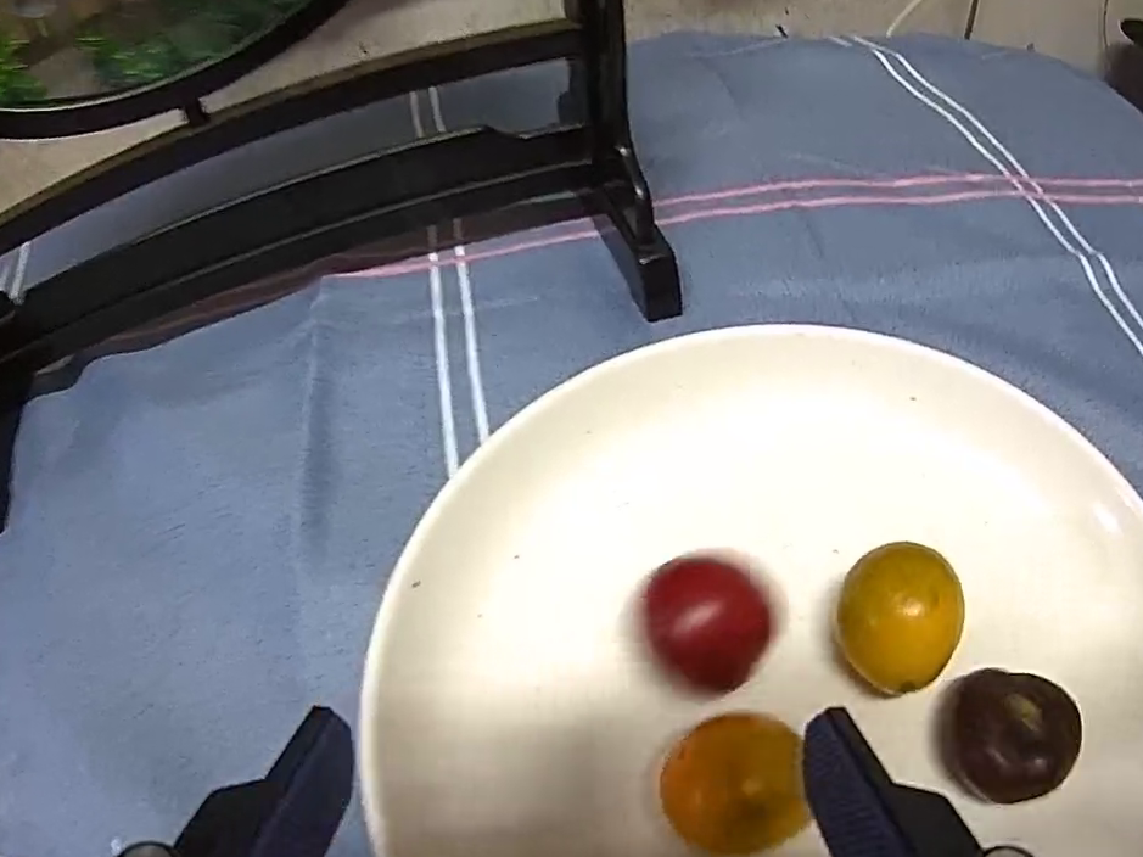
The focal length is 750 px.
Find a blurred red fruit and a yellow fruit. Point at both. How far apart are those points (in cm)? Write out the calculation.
Blurred red fruit: pixel (705, 617), depth ≈ 18.9 cm
Yellow fruit: pixel (897, 617), depth ≈ 18.6 cm
Gap in the image plane ≈ 5.3 cm
Depth gap = 18.9 - 18.6 = 0.3 cm
Straight-line distance = √(gap in the image plane² + depth gap²) = √(5.3² + 0.3²) = 5.3 cm
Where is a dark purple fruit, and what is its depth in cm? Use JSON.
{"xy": [1015, 735], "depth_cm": 17.4}
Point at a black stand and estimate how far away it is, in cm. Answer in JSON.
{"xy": [281, 195], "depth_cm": 29.5}
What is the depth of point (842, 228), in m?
0.320
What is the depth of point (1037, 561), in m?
0.216
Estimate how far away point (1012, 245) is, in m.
0.301
